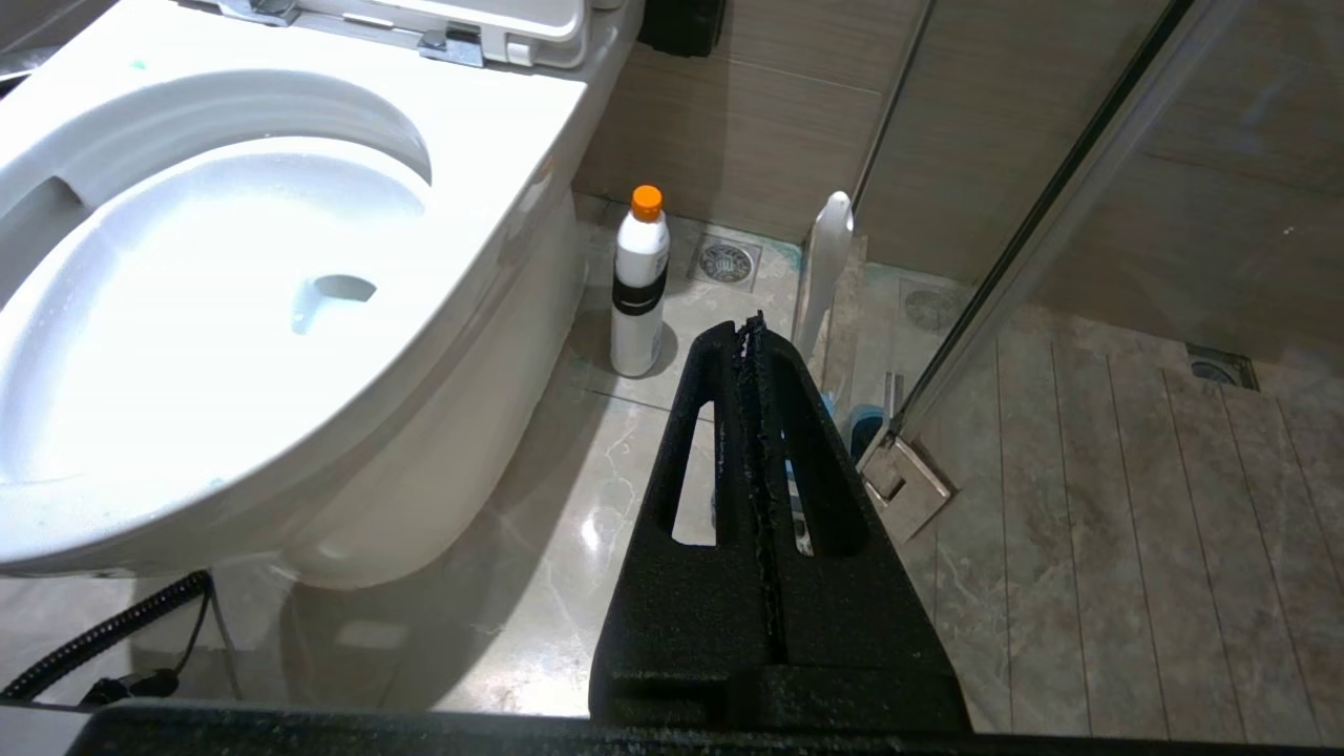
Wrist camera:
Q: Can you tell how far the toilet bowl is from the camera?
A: about 57.7 cm
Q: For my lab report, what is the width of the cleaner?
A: about 6.3 cm
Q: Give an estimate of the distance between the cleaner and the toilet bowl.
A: about 42.0 cm
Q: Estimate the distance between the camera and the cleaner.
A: about 76.9 cm
